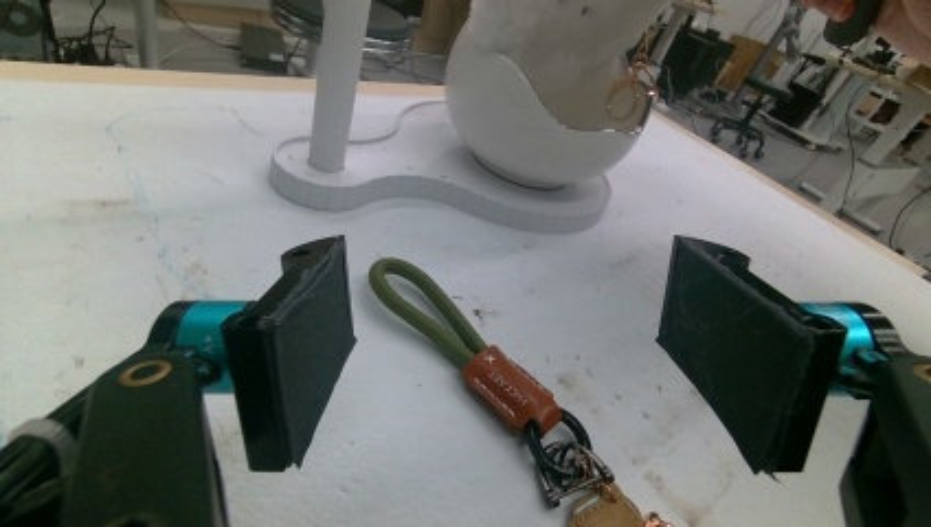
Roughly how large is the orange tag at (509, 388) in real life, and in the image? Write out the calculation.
Actual size ≈ 3.9 cm
Opposite edges: (477, 354), (548, 429)
Size in the image = √((548 − 477)² + (429 − 354)²) = 103 px
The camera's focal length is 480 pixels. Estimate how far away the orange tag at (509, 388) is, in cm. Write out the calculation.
Distance from the camera = focal length × actual size ÷ size in the image = 480 × 3.9 ÷ 103 = 18.2 cm
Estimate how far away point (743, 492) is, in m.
0.191
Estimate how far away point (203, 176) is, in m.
0.248
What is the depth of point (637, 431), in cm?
20.1
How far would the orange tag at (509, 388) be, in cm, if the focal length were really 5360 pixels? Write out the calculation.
Distance from the camera = focal length × actual size ÷ size in the image = 5360 × 3.9 ÷ 103 = 203.0 cm
